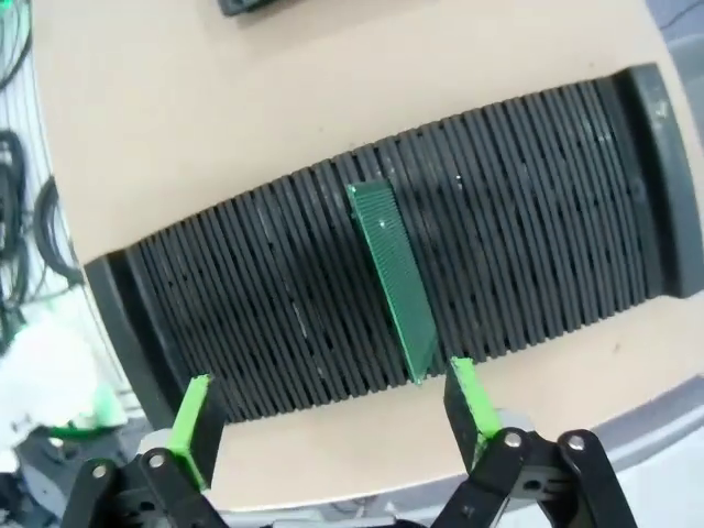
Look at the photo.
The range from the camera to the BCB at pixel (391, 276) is 22.4 centimetres.
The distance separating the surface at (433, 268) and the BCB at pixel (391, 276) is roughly 6.2 centimetres.
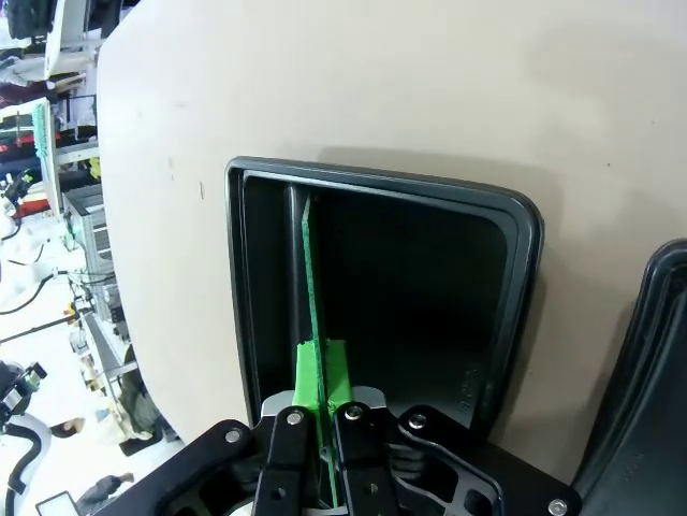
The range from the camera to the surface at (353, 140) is 15.0 centimetres.
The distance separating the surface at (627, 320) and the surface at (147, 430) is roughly 280.6 centimetres.
